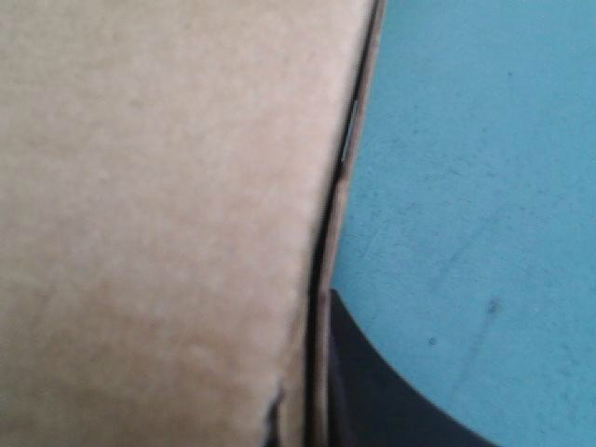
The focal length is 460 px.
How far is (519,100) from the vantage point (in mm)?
286

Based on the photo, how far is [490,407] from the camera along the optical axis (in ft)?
0.766

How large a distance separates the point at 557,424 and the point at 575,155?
148 millimetres

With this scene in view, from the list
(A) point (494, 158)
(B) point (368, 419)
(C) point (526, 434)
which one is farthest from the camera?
(A) point (494, 158)

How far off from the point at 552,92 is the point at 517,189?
0.228 feet

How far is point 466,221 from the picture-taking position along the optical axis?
0.264 meters

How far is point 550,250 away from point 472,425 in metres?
0.103

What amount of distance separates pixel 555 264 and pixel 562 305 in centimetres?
2.2

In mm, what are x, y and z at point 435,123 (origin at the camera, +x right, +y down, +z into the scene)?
(85, -48, 284)

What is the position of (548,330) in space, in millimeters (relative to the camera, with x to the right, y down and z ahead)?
(132, 67, 243)

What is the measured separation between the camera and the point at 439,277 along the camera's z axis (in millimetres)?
255

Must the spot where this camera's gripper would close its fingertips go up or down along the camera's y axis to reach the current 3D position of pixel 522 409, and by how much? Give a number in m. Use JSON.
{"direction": "down", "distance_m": 0.072}

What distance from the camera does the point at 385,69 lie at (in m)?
0.298

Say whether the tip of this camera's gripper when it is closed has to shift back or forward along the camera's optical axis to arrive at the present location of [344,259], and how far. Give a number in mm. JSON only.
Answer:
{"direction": "forward", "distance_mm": 139}

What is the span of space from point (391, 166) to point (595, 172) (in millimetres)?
116

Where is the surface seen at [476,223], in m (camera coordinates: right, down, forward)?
(0.102, 0.013, 0.263)

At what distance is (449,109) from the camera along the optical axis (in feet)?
0.940

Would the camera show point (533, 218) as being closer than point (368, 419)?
No

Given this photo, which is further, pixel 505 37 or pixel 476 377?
pixel 505 37

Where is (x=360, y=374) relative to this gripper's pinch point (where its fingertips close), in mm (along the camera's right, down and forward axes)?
(10, -2, -43)

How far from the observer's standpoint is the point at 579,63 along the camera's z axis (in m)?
0.291

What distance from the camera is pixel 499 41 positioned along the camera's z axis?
0.983ft

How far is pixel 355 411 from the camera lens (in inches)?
2.73

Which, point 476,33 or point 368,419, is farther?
point 476,33

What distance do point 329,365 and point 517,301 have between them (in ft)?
0.656

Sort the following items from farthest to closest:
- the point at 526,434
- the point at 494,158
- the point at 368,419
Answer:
1. the point at 494,158
2. the point at 526,434
3. the point at 368,419

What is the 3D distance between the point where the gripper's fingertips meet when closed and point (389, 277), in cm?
14.4
